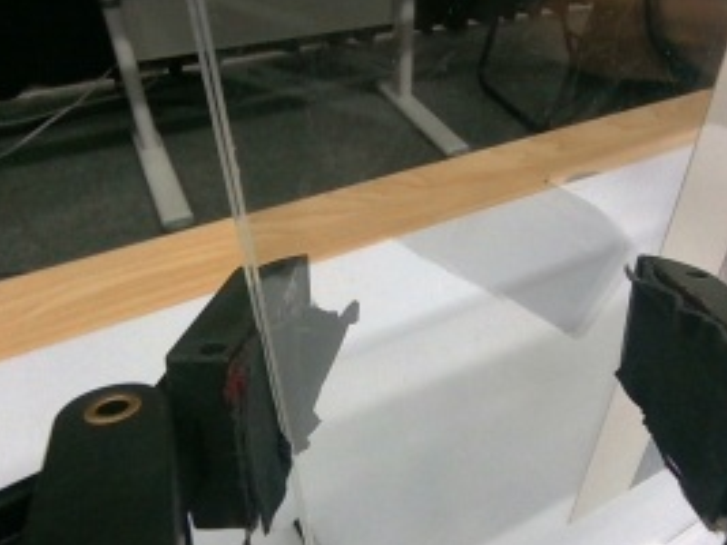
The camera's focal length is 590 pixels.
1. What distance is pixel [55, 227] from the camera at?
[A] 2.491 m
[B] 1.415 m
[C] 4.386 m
[B]
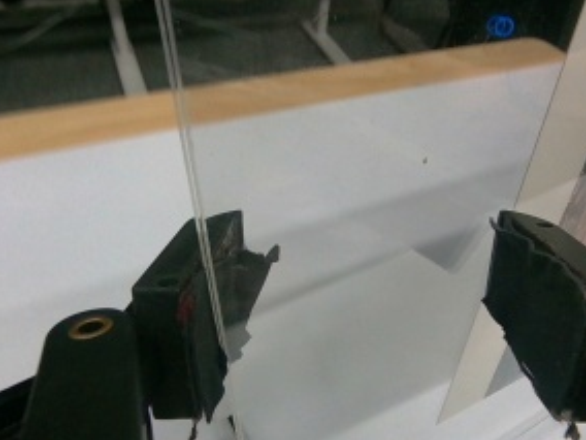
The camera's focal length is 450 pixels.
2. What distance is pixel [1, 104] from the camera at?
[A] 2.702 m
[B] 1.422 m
[B]
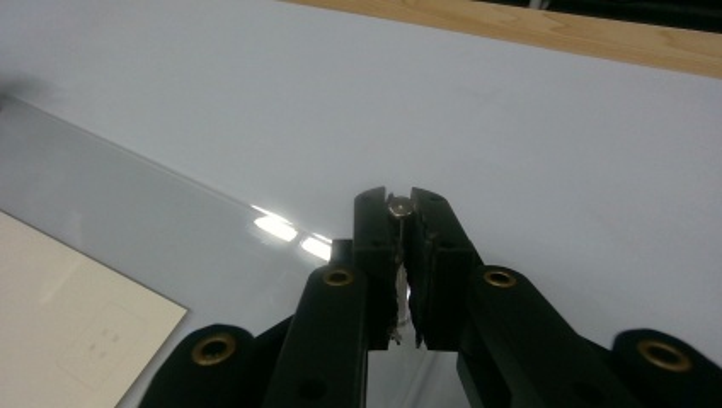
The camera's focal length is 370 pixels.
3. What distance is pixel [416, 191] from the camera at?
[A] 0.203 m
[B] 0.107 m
[B]
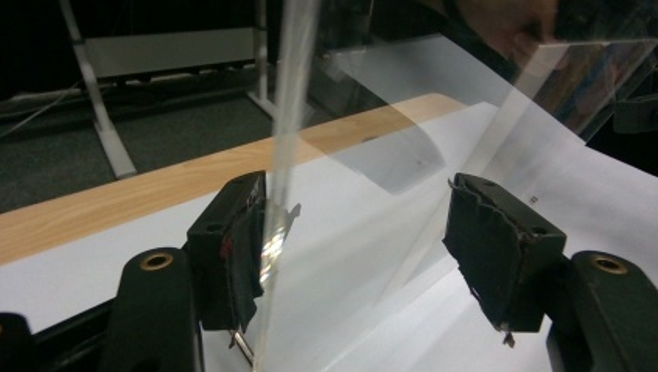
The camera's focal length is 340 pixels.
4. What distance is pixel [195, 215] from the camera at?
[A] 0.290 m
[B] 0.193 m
[A]
